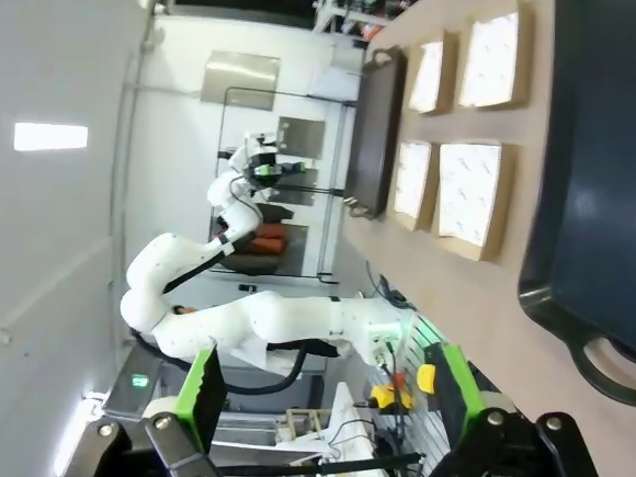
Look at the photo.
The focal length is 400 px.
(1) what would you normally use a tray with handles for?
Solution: it's normally used for carrying or serving things like food and drinks.
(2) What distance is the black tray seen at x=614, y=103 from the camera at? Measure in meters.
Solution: 0.27 m
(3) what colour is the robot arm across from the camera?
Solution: the robot arm is mostly white.
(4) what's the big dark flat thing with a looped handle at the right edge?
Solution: a black tray
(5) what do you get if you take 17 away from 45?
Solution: 45 minus 17 is 28.
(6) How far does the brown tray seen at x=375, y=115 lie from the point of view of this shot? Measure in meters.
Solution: 0.93 m
